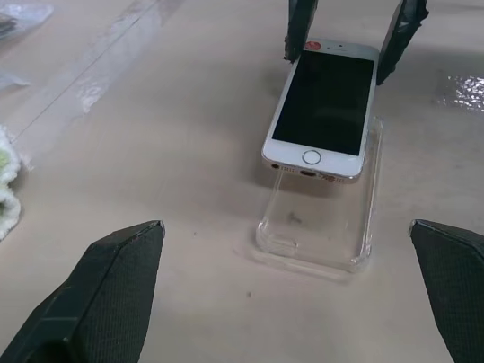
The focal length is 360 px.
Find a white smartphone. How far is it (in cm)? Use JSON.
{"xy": [320, 126], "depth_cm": 20.2}
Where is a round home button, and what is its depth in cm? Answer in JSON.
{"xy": [312, 157], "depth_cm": 19.0}
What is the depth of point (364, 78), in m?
0.23
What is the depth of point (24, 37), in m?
0.33
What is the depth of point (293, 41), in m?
0.23
